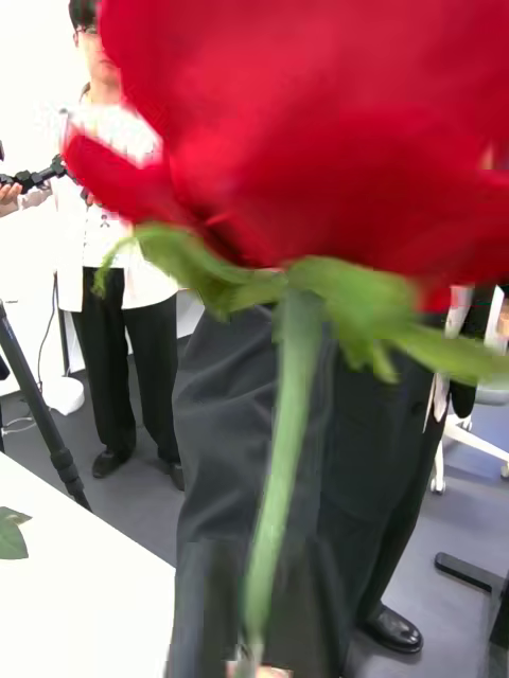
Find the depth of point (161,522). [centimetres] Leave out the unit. 154.7
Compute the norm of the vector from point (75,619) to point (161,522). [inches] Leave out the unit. 46.1
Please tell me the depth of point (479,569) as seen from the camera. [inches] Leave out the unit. 53.7
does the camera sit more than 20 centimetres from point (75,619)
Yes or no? Yes.
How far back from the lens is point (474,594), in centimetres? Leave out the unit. 131.5
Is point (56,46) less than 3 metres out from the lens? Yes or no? Yes.
